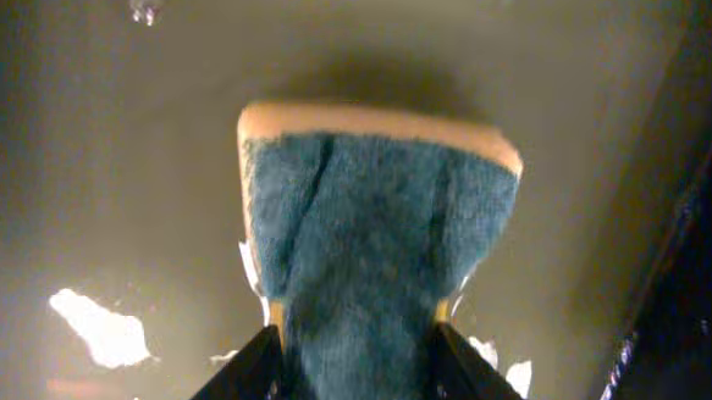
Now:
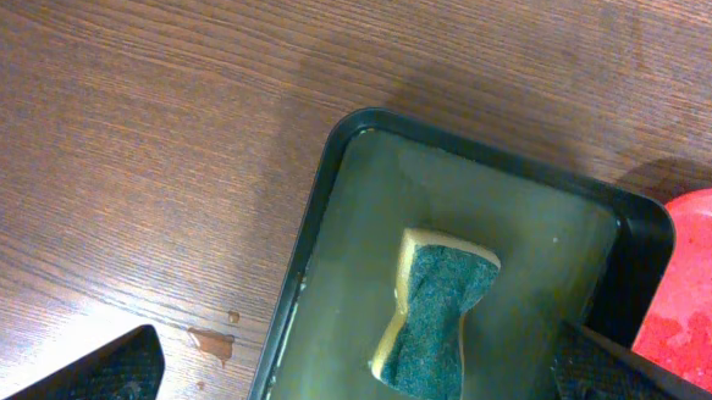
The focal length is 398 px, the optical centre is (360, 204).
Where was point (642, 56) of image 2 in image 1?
out of view
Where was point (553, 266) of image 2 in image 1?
[609, 70]
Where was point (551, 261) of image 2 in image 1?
[602, 56]
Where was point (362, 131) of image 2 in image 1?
out of view
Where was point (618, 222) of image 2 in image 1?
out of view
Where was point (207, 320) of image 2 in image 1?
out of view
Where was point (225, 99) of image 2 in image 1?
out of view
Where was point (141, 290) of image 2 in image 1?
out of view
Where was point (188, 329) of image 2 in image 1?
out of view
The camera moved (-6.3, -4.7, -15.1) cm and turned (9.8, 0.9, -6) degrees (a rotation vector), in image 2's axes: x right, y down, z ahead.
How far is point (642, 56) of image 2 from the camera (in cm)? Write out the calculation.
Same point in image 1: out of view, so can't triangulate
Estimated depth ≈ 23.3 cm
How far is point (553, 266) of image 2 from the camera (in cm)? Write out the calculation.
Same point in image 1: (609, 70)
Lens distortion: small
Without the rotation = (609, 70) rotated by (-9.8, -0.9, 6) degrees = (600, 168)
Parallax in y = 168 − 266 = -98 px
Pixels from centre = 168 − 204 = -36 px
Depth = (focal length × move down − pixels from centre × move ahead) / parallax = (398 × (-4.7) − (-36) × (-15.1)) / (-98) = (-1870.6 − 543.6) / (-98) = -2414.2 / (-98) = 24.6 cm
